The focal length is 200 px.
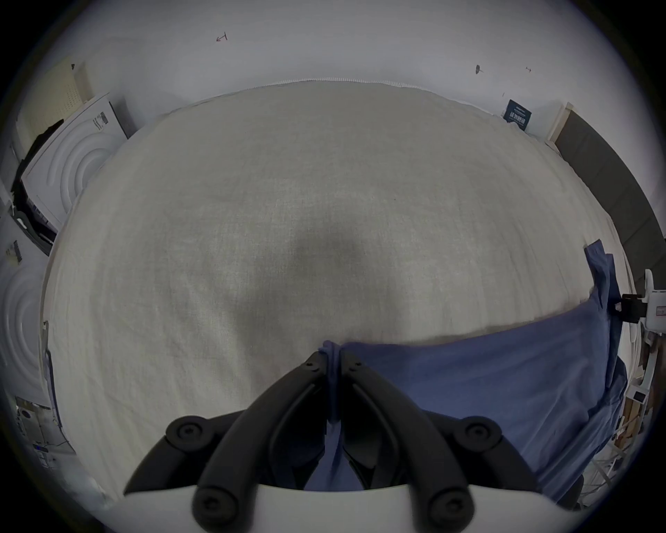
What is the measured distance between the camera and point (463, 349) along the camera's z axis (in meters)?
0.132

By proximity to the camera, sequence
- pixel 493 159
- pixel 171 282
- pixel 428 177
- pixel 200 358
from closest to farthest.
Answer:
pixel 200 358 < pixel 171 282 < pixel 428 177 < pixel 493 159

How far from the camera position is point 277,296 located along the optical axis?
131mm

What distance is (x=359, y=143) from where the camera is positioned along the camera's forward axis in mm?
216

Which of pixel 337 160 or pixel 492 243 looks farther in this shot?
pixel 337 160

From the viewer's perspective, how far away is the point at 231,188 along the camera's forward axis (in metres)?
0.179

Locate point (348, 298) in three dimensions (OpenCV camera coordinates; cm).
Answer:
(1.0, 2.1, 13.1)

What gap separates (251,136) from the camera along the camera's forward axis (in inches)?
9.17

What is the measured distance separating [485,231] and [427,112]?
33.0 cm

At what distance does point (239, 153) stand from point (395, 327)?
0.866 ft

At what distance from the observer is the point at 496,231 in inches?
6.29

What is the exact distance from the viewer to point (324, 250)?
0.480ft

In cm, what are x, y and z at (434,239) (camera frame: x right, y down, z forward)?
(8.6, -2.4, 15.2)

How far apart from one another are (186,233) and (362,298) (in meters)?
0.171

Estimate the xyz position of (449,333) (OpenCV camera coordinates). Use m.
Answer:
(0.083, 0.047, 0.120)

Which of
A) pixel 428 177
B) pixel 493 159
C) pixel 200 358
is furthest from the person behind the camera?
pixel 493 159

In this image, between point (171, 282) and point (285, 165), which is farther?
point (285, 165)

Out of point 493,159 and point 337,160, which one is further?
point 493,159

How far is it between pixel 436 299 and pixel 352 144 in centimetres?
20.3

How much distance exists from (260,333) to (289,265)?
53 mm

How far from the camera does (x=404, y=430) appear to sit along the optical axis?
0.143 feet

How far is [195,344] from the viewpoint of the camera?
0.374ft

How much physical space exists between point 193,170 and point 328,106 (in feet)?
0.851
